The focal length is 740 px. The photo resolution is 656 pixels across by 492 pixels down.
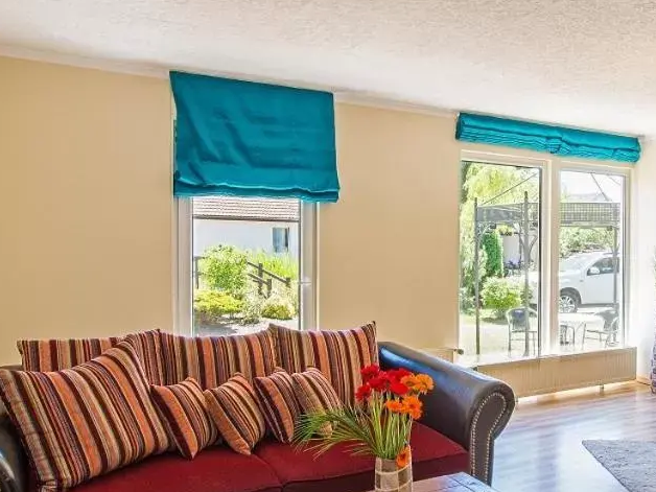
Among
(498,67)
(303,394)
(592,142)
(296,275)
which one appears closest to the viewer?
(303,394)

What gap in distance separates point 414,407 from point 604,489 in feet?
6.84

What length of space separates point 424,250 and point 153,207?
191cm

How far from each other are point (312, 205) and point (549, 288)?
2319 millimetres

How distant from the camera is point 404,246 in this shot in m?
5.39

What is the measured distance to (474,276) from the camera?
231 inches

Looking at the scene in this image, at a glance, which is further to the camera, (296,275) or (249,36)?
(296,275)

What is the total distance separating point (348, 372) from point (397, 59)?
1762 mm

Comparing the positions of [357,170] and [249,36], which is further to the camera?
[357,170]

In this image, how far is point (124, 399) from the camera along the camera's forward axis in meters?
3.06

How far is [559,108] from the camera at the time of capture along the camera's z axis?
538cm

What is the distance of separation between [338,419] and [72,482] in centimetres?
105

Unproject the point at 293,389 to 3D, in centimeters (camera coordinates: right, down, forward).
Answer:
(-15, 65, 340)

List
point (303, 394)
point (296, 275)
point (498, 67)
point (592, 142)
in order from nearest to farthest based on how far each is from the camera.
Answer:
point (303, 394)
point (498, 67)
point (296, 275)
point (592, 142)

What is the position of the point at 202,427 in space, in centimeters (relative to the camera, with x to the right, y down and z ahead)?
(-51, 76, 316)

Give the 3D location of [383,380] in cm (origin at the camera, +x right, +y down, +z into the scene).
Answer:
(17, 42, 227)

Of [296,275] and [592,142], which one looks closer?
[296,275]

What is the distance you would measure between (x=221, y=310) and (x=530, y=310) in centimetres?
266

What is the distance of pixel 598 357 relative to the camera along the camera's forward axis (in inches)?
246

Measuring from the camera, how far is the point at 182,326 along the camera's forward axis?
189 inches

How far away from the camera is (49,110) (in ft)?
14.7

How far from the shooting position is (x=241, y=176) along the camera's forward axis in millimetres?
4801

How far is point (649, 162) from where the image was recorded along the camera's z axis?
253 inches
